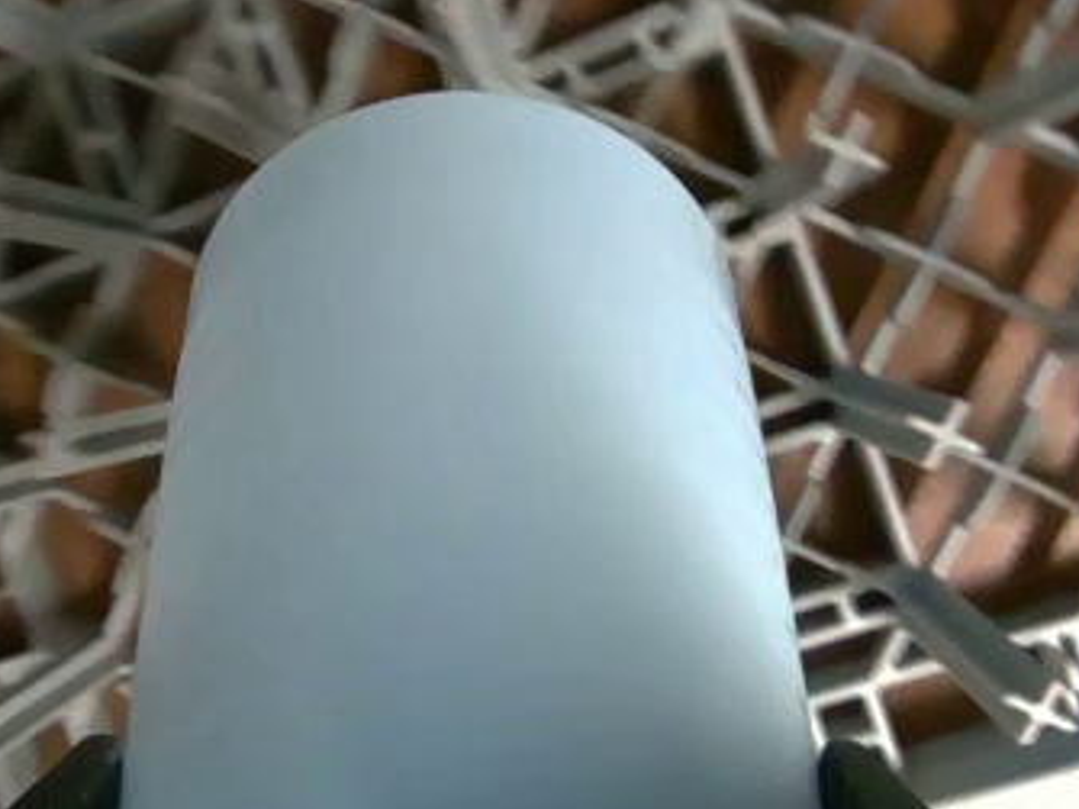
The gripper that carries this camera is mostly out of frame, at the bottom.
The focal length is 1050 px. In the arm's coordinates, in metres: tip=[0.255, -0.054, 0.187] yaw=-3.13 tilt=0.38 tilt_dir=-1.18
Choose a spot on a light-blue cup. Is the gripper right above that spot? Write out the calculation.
Light-blue cup: at (471, 800)
Where the gripper would land: (436, 799)
Offset right in the image ≈ 0.007 m
Offset up in the image ≈ 0.013 m
Image right, in the arm's axes = (cos(yaw), sin(yaw)) = (cos(-3.13), sin(-3.13)) = (-1.000, -0.012)
Image up, in the arm's axes = (-sin(yaw), cos(yaw)) = (0.012, -1.000)
Move = offset right × image right + offset up × image up = 0.007 × (-1.000, -0.012) + 0.013 × (0.012, -1.000) = (-0.007, -0.013) m
Goal = tip + move = (0.255, -0.054) + (-0.007, -0.013) = (0.248, -0.067) m
Length of the move = √((-0.007)² + (-0.013)²) = 0.015 m
Lined up (within 0.02 m)? 0.015 < 0.02, so yes
